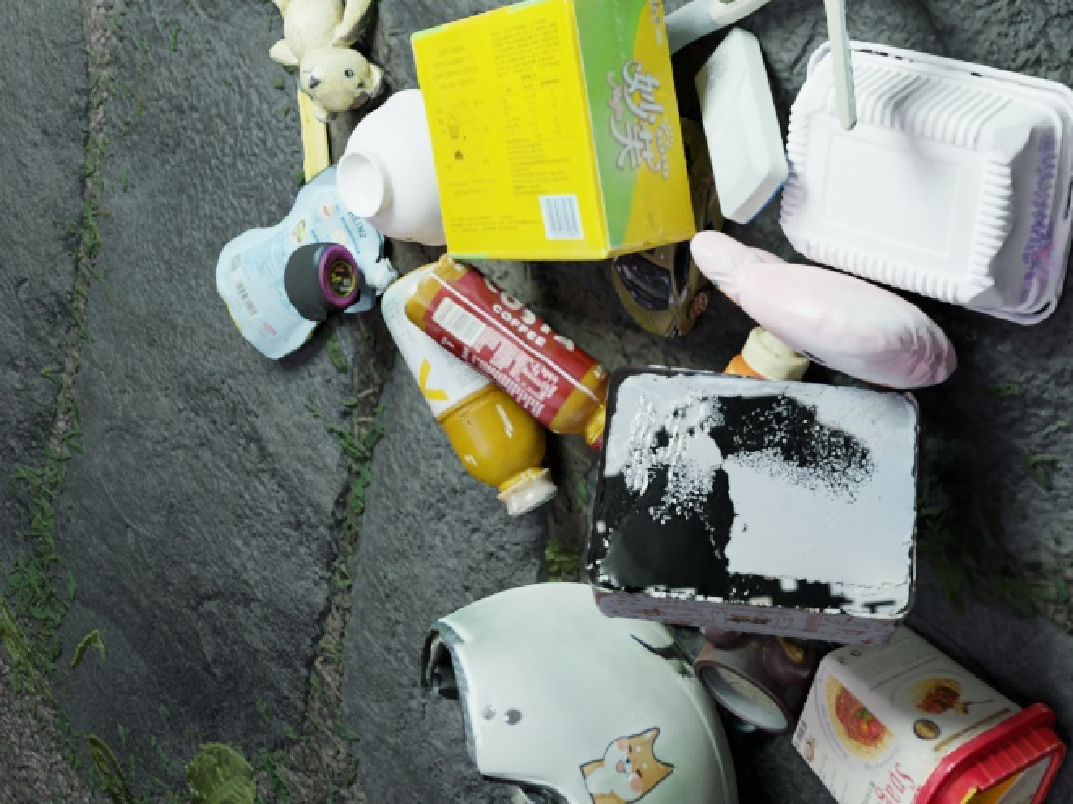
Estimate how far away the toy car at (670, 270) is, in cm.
94.9
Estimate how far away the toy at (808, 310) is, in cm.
84.8
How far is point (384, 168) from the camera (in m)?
1.052
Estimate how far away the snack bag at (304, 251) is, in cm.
119.3
